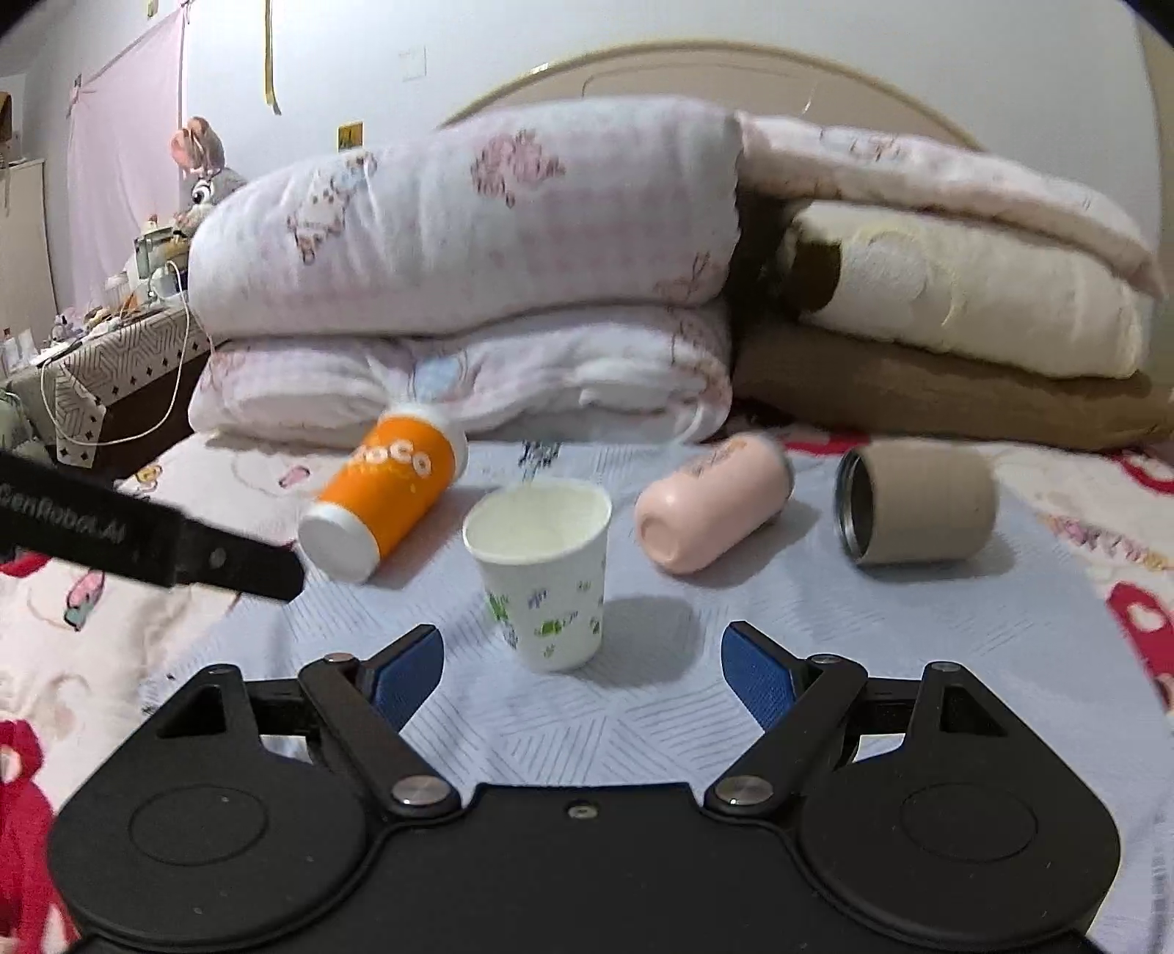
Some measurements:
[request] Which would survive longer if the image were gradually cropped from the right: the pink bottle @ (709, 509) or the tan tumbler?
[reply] the pink bottle
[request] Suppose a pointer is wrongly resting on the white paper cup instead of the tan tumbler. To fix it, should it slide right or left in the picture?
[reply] right
